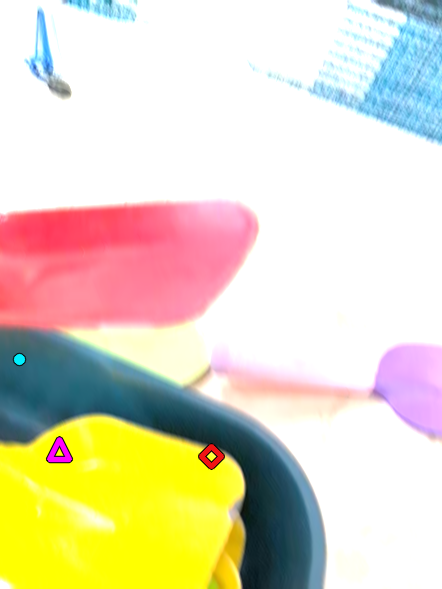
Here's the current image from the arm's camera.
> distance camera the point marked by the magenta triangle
about 182 millimetres
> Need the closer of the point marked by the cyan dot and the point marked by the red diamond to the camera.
the point marked by the red diamond
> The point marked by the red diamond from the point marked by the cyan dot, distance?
about 95 millimetres
